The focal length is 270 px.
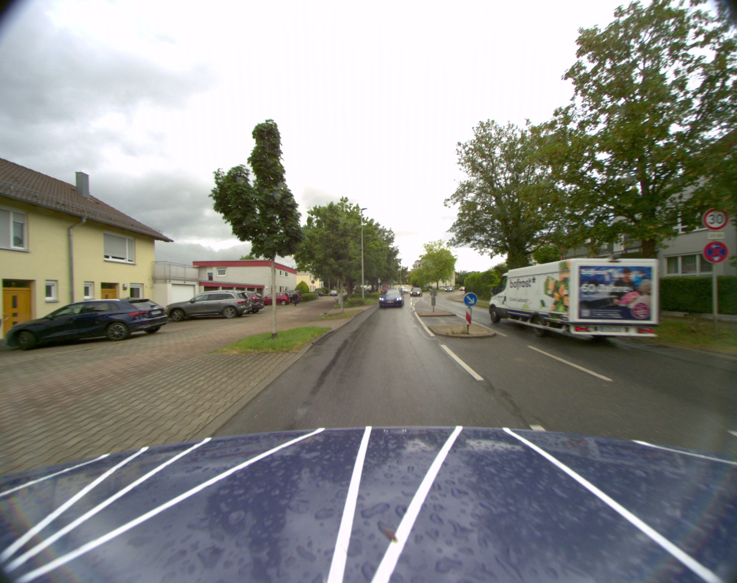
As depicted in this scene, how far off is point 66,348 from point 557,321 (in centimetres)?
1567

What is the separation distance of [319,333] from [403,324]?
5427 millimetres

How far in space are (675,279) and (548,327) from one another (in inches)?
106

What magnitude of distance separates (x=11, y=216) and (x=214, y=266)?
88.8 feet

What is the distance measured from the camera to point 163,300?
56.3 ft

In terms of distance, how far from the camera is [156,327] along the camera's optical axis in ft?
31.4

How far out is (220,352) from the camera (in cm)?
728

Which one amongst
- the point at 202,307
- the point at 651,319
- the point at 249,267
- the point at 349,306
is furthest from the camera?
the point at 249,267

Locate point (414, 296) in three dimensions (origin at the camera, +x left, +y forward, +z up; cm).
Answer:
(-791, 4566, -82)

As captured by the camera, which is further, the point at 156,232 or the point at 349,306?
the point at 349,306

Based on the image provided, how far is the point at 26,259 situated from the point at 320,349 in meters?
12.9

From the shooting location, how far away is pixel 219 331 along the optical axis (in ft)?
36.4

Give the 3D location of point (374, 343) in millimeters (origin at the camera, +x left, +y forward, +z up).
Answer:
(-187, 8827, -1720)

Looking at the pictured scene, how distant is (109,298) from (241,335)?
10198 mm

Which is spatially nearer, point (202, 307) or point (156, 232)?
point (202, 307)

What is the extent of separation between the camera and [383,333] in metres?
10.9

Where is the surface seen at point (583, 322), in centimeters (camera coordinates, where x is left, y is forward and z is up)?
(-495, 616, -71)

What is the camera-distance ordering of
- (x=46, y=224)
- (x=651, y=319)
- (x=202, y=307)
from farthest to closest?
(x=202, y=307), (x=46, y=224), (x=651, y=319)

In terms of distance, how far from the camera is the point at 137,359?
6.54 meters

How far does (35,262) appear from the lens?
10979mm

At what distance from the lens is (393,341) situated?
9.20m

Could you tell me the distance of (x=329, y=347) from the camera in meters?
7.93

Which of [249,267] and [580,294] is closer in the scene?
[580,294]
